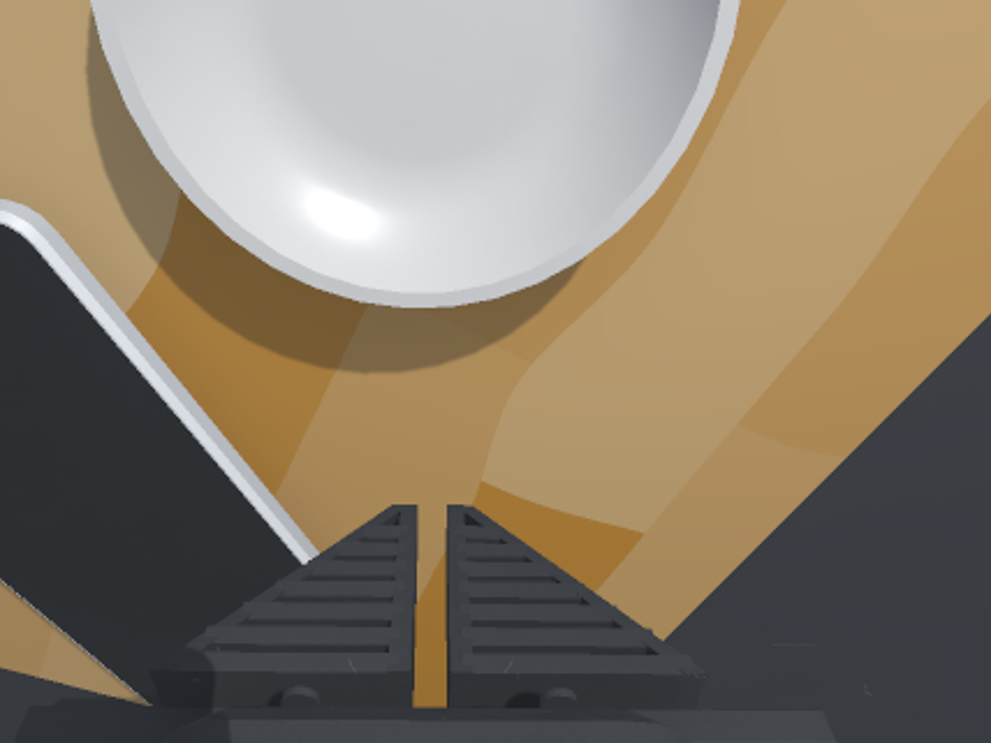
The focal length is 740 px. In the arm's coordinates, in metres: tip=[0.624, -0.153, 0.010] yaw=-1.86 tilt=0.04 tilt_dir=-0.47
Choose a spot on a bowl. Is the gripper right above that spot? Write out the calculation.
Bowl: pixel (417, 128)
Going straight down, the gripper lands at: (432, 416)
Offset right in the picture ≈ -0.003 m
Offset up in the picture ≈ 0.065 m
Picture right, in the arm's axes = (cos(yaw), sin(yaw)) = (cos(-1.86), sin(-1.86)) = (-0.285, -0.958)
Picture up, in the arm's axes = (-sin(yaw), cos(yaw)) = (0.958, -0.285)
Move = offset right × picture right + offset up × picture up = -0.003 × (-0.285, -0.958) + 0.065 × (0.958, -0.285) = (0.063, -0.016) m
Target = tip + move = (0.624, -0.153) + (0.063, -0.016) = (0.687, -0.169) m
Distance to move = √(0.063² + (-0.016)²) = 0.065 m
Lined up (within 0.02 m)? 0.065 ≥ 0.02, so no
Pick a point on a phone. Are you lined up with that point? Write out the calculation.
Phone: pixel (56, 440)
Going straight down, the gripper lands at: (432, 416)
Offset right in the picture ≈ -0.084 m
Offset up in the picture ≈ -0.002 m
Picture right, in the arm's axes = (cos(yaw), sin(yaw)) = (cos(-1.86), sin(-1.86)) = (-0.285, -0.958)
Picture up, in the arm's axes = (-sin(yaw), cos(yaw)) = (0.958, -0.285)
Move = offset right × picture right + offset up × picture up = -0.084 × (-0.285, -0.958) + (-0.002) × (0.958, -0.285) = (0.022, 0.081) m
Target = tip + move = (0.624, -0.153) + (0.022, 0.081) = (0.646, -0.072) m
Distance to move = √(0.022² + 0.081²) = 0.084 m
Lined up (within 0.02 m)? 0.084 ≥ 0.02, so no
